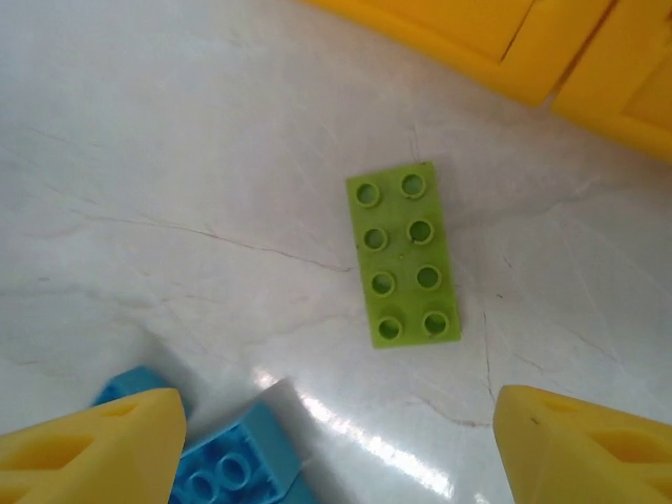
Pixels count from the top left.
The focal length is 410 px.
Along the camera's viewing axis, the spot at <122, 357> is 191 mm out.
The spot at <482, 400> is at a depth of 151 mm.
The z-distance from the camera to the spot at <532, 67> is 105 mm.
